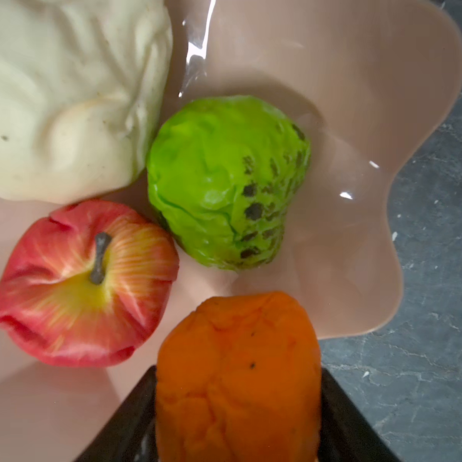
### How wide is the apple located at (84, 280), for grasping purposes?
The apple located at (84, 280): about 6 centimetres.

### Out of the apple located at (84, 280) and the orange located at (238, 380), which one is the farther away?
I think the apple.

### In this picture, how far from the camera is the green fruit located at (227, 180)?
Its depth is about 8 centimetres.

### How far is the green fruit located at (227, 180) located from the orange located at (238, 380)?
~6 centimetres

